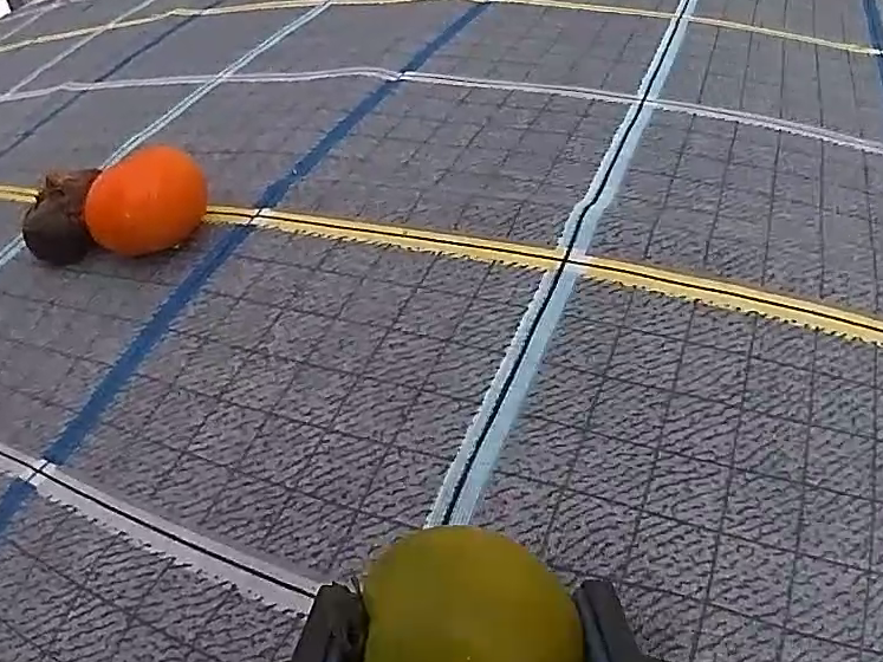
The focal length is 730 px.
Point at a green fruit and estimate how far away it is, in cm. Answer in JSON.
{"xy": [468, 649], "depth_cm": 9.6}
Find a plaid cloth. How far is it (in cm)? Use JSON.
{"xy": [768, 387], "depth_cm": 15.9}
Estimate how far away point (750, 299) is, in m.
0.18
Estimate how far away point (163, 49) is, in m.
0.37
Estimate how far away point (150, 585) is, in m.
0.14
